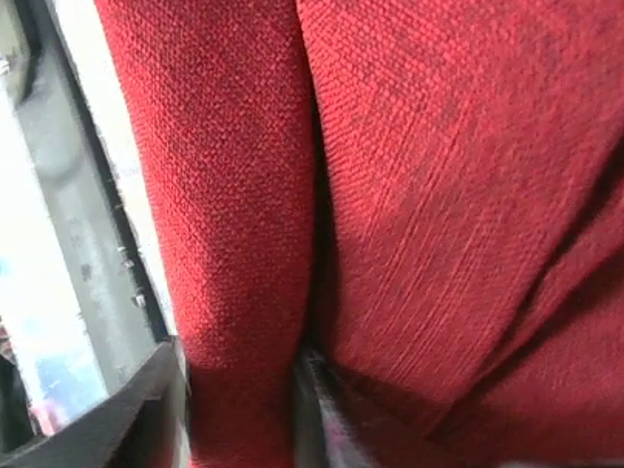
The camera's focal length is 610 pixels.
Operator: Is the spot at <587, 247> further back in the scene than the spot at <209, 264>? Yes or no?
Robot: No
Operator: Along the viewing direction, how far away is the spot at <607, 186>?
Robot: Approx. 8.7 centimeters
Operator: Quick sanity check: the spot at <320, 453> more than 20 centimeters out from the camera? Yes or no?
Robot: No
